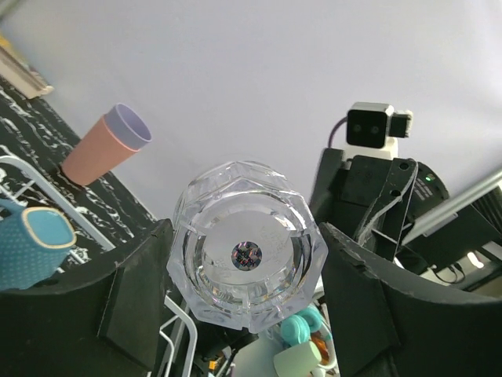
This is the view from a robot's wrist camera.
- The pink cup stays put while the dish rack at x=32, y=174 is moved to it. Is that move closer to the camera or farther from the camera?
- Farther
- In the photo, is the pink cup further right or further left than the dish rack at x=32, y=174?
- Right
